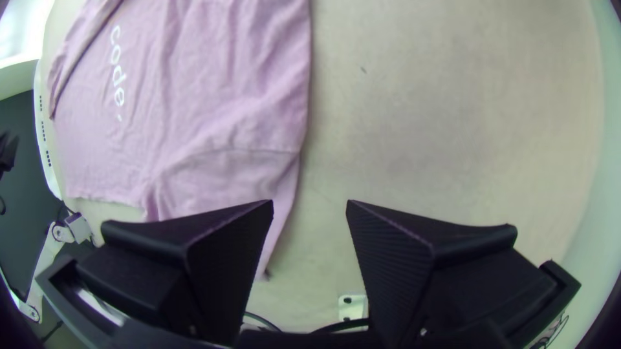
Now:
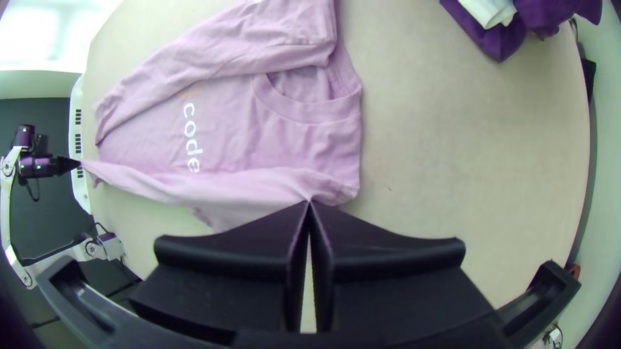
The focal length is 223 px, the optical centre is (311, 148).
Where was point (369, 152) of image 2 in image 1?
[324, 16]
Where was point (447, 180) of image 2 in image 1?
[451, 58]
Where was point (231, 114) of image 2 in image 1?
[152, 19]
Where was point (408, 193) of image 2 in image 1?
[393, 75]
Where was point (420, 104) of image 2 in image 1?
out of view
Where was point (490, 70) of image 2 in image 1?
out of view
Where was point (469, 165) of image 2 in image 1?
[478, 40]
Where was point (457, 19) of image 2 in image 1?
out of view
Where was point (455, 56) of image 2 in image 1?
out of view
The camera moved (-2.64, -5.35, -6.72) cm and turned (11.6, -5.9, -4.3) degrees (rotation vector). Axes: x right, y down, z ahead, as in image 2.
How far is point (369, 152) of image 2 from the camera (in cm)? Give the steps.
In image 1: (324, 16)
Lens distortion: too large to triangulate
Depth by eye ~ 18.9 cm
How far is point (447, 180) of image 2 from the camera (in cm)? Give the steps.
In image 1: (451, 58)
Lens distortion: too large to triangulate
Depth by eye ~ 16.8 cm
